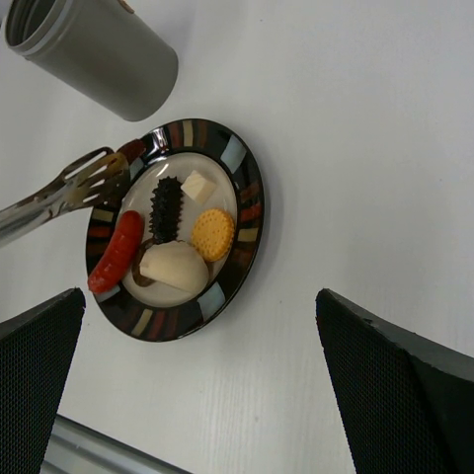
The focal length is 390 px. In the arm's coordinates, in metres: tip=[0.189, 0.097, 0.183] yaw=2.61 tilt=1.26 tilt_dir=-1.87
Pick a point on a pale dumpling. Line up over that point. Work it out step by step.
Pale dumpling: pixel (174, 264)
Spot straight below the gripper: (336, 327)
Offset right in the image ≈ -0.109 m
Offset up in the image ≈ 0.052 m
Image right, in the arm's axes = (cos(yaw), sin(yaw)) = (cos(2.61), sin(2.61)) = (-0.862, 0.507)
Image up, in the arm's axes = (-sin(yaw), cos(yaw)) = (-0.507, -0.862)
Move = offset right · image right + offset up · image up = -0.109 · (-0.862, 0.507) + 0.052 · (-0.507, -0.862) = (0.068, -0.100) m
New position = tip + move = (0.189, 0.097) + (0.068, -0.100) = (0.257, -0.003) m
Distance to move = √(0.068² + (-0.100)²) = 0.121 m
Already lined up (within 0.02 m)? 0.121 ≥ 0.02, so no
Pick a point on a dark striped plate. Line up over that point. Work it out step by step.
Dark striped plate: pixel (192, 137)
Spot straight below the gripper: (336, 327)
Offset right in the image ≈ -0.120 m
Offset up in the image ≈ 0.193 m
Image right, in the arm's axes = (cos(yaw), sin(yaw)) = (cos(2.61), sin(2.61)) = (-0.862, 0.507)
Image up, in the arm's axes = (-sin(yaw), cos(yaw)) = (-0.507, -0.862)
Move = offset right · image right + offset up · image up = -0.120 · (-0.862, 0.507) + 0.193 · (-0.507, -0.862) = (0.006, -0.227) m
New position = tip + move = (0.189, 0.097) + (0.006, -0.227) = (0.195, -0.130) m
Distance to move = √(0.006² + (-0.227)²) = 0.227 m
Already lined up (within 0.02 m)? 0.227 ≥ 0.02, so no
